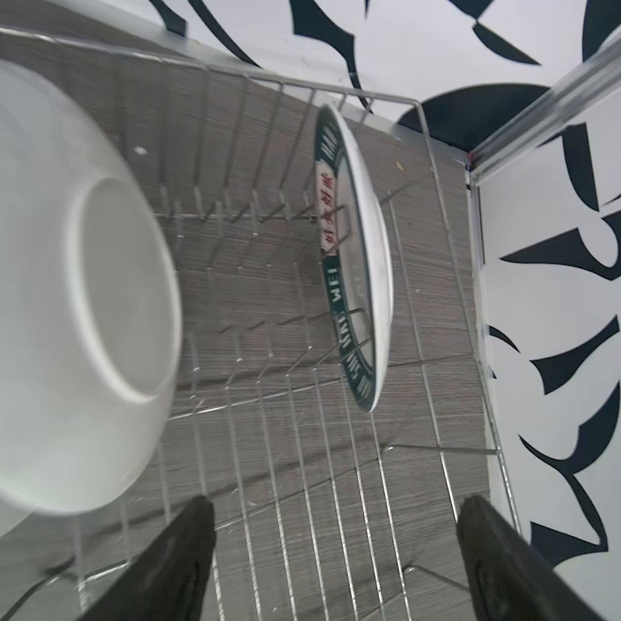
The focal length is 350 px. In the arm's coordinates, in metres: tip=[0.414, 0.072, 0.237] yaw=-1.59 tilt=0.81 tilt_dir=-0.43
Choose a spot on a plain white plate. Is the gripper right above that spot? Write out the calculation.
Plain white plate: at (26, 294)
Spot straight below the gripper: (233, 447)
Offset right in the image ≈ -0.094 m
Offset up in the image ≈ 0.062 m
Image right, in the arm's axes = (cos(yaw), sin(yaw)) = (cos(-1.59), sin(-1.59)) = (-0.019, -1.000)
Image up, in the arm's axes = (-sin(yaw), cos(yaw)) = (1.000, -0.019)
Move = offset right × image right + offset up × image up = -0.094 × (-0.019, -1.000) + 0.062 × (1.000, -0.019) = (0.064, 0.093) m
Goal = tip + move = (0.414, 0.072) + (0.064, 0.093) = (0.478, 0.165) m
Length of the move = √(0.064² + 0.093²) = 0.113 m
Lined up (within 0.02 m)? 0.113 ≥ 0.02, so no
